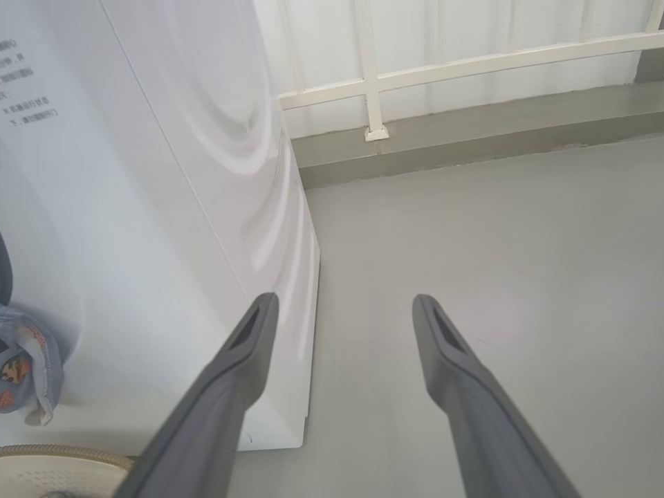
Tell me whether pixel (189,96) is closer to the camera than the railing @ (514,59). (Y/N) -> Y
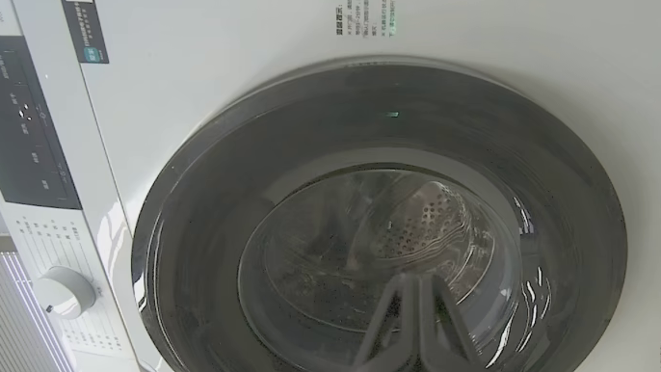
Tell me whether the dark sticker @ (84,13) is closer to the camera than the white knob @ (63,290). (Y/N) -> Y
